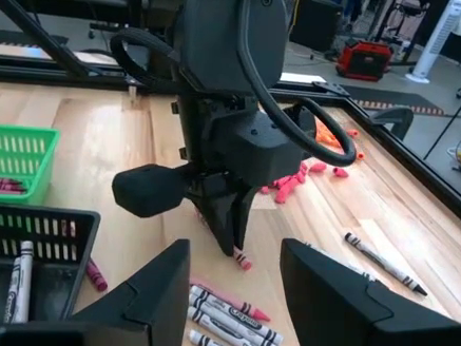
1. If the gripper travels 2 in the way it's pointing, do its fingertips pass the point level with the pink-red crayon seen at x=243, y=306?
No.
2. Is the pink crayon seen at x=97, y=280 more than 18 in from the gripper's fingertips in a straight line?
No.
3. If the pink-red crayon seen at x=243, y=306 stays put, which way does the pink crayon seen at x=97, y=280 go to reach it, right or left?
Right.
